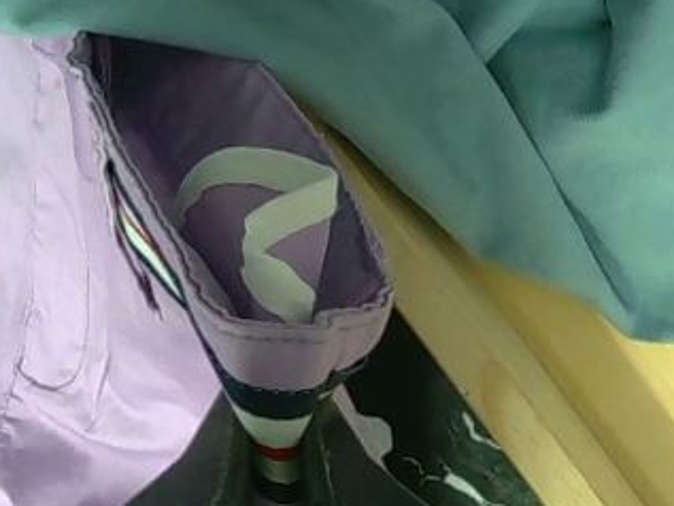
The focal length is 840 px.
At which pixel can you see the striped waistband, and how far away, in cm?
[277,422], 11.8 cm

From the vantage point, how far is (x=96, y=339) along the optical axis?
1.052 feet

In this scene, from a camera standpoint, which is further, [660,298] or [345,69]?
[660,298]

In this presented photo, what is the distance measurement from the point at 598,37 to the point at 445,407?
144mm

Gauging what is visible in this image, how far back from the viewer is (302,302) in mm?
120

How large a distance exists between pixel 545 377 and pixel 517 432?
0.04 metres

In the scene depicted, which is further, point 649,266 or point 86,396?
point 86,396

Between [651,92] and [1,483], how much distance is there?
0.966 ft

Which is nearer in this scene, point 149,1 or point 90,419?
point 149,1

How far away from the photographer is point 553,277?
27.3cm

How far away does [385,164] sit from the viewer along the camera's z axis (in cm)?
25.4

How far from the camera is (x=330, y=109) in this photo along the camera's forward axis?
0.24 m

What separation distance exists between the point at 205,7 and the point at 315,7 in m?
0.04

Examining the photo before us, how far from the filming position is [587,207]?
26.1 centimetres

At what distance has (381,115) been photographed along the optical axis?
0.25m

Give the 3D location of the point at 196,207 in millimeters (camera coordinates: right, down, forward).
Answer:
(-23, -7, 134)

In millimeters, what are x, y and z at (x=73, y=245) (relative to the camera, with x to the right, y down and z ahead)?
(-101, -3, 314)

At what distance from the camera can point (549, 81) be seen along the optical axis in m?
0.24
